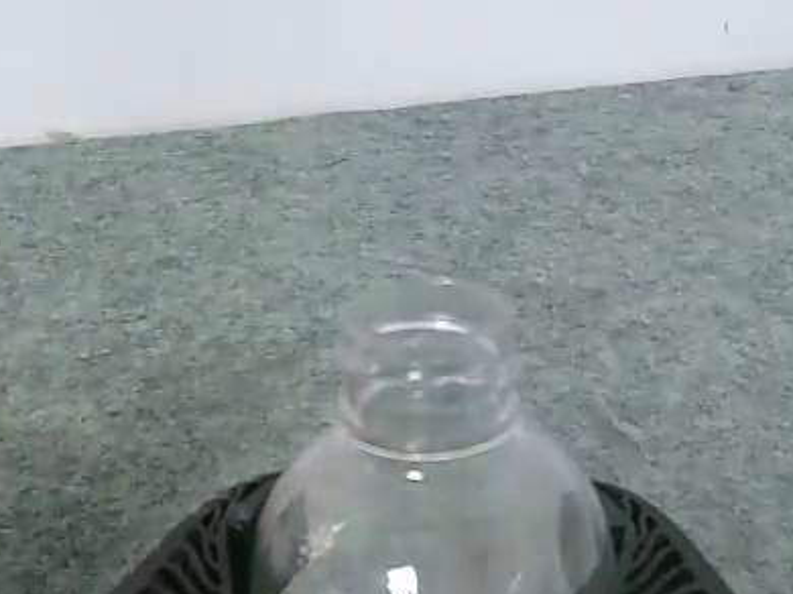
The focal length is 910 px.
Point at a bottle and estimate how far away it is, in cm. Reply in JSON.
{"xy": [430, 574], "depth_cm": 10.6}
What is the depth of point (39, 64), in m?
0.390
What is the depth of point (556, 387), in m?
0.319
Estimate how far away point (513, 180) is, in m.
0.399
